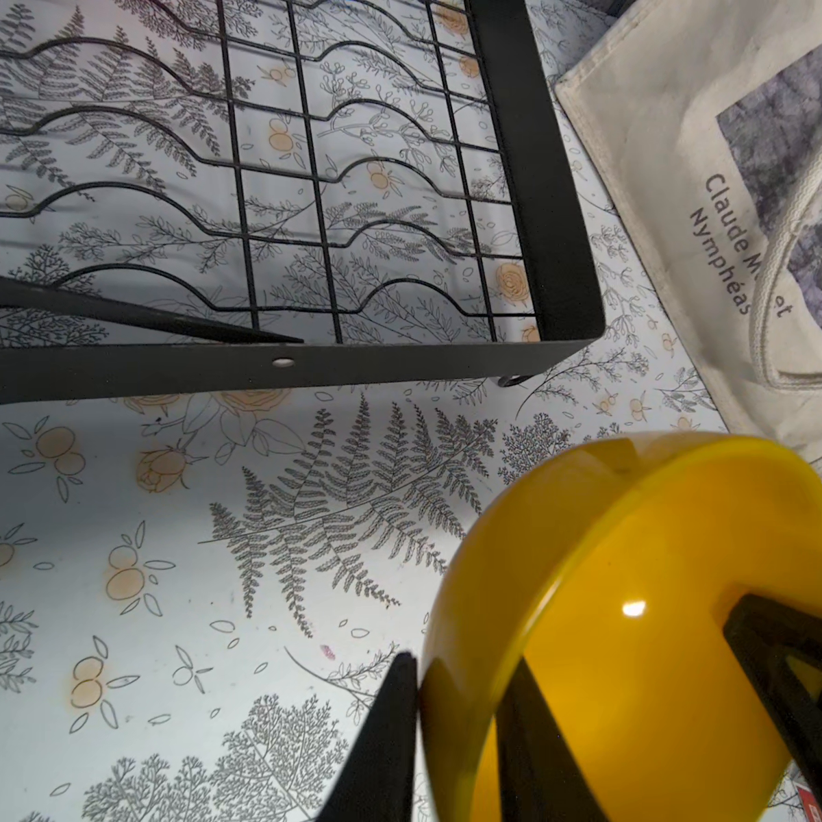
**How far must you still advance to be level with the yellow bowl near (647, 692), in centimetres? Reply in plain English.**
Ignoring sideways offset, the yellow bowl is ahead of the fingertips along the gripper's axis by 2.3 centimeters.

**How far must you still advance to be level with the dish rack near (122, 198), in centimetres? Reply in plain English.**
Ignoring sideways offset, the dish rack is ahead of the fingertips along the gripper's axis by 17.2 centimeters.

**How far must you still advance to be level with the tote bag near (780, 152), in centimetres? Reply in plain English.**
Ignoring sideways offset, the tote bag is ahead of the fingertips along the gripper's axis by 26.7 centimeters.

**Is the yellow bowl sitting left or right of the fingertips? Reply in plain English.**
Relative to the gripper, the yellow bowl is on the right.

**In the tool frame, what is the left/right and up/down move toward the tote bag, in centimetres? Reply in plain English.**
Aligning the claw with the tote bag in the gripper's own frame takes 20.8 centimeters to the right and 9.1 centimeters up.

